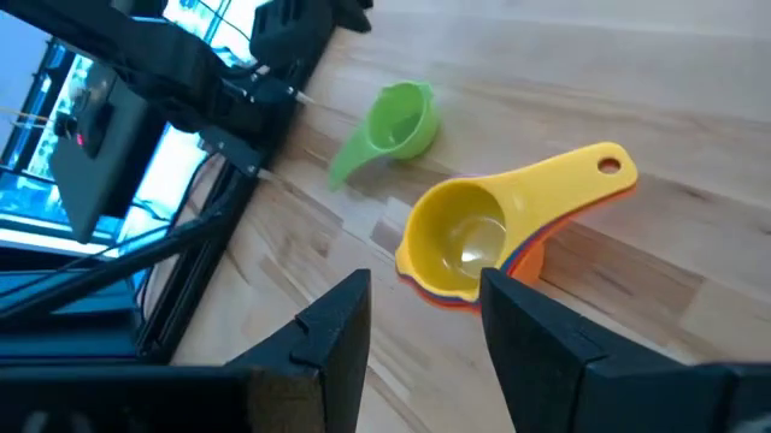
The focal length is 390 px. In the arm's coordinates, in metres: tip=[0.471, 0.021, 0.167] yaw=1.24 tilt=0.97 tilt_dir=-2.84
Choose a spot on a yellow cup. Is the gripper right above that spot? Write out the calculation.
Yellow cup: at (464, 241)
Spot straight below the gripper: (600, 329)
Error right in the image ≈ -0.066 m
Error up in the image ≈ 0.059 m
Image right, in the arm's axes = (cos(yaw), sin(yaw)) = (cos(1.24), sin(1.24)) = (0.325, 0.946)
Image up, in the arm's axes = (-sin(yaw), cos(yaw)) = (-0.946, 0.325)
Move = error right × image right + error up × image up = -0.066 × (0.325, 0.946) + 0.059 × (-0.946, 0.325) = (-0.077, -0.043) m
Target = tip + move = (0.471, 0.021) + (-0.077, -0.043) = (0.394, -0.022) m
Length of the move = √((-0.077)² + (-0.043)²) = 0.088 m
Lined up (within 0.02 m)? 0.088 ≥ 0.02, so no
